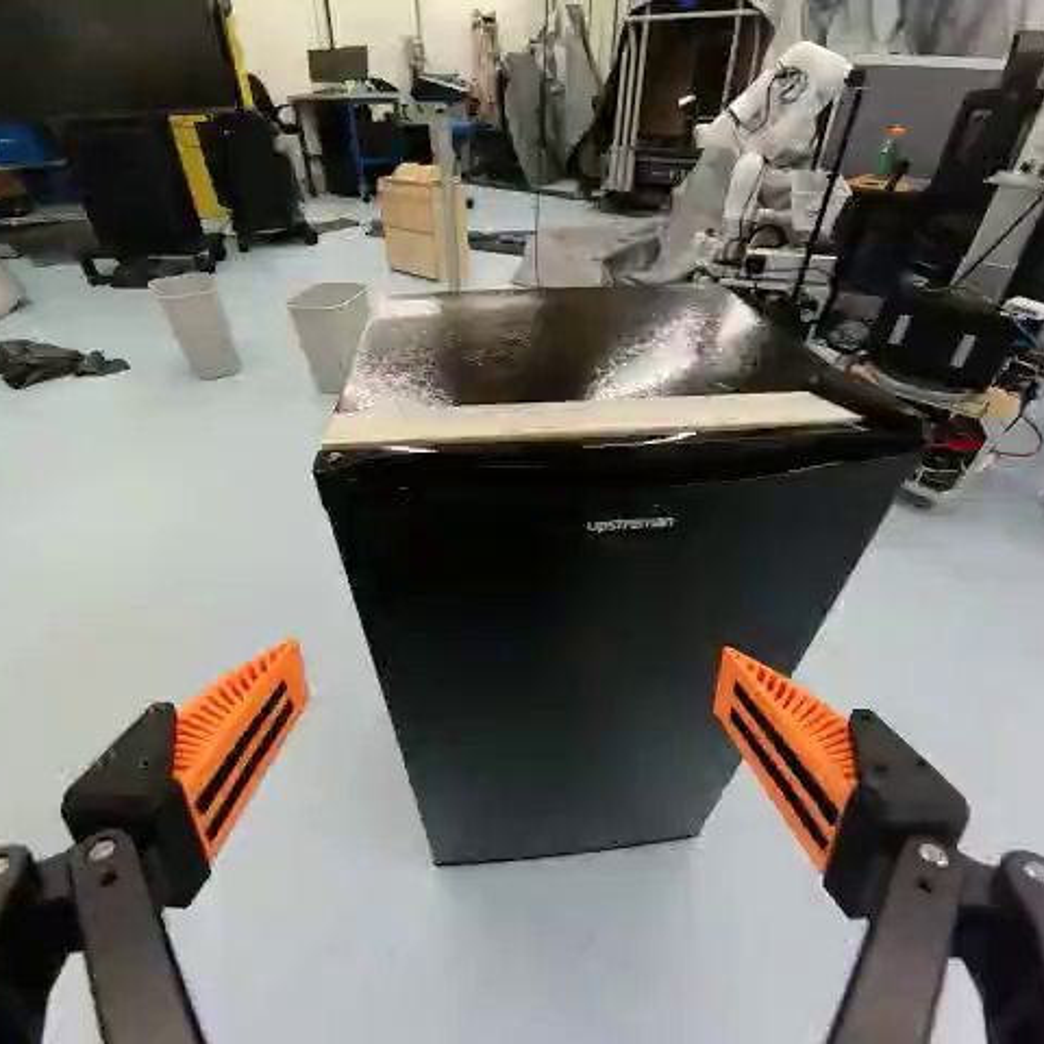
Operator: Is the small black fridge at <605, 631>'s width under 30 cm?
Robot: no
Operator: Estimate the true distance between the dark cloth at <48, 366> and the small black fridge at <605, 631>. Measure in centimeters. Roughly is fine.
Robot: Looks like 313 cm.
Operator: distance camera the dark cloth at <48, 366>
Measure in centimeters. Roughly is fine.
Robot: 241 cm.
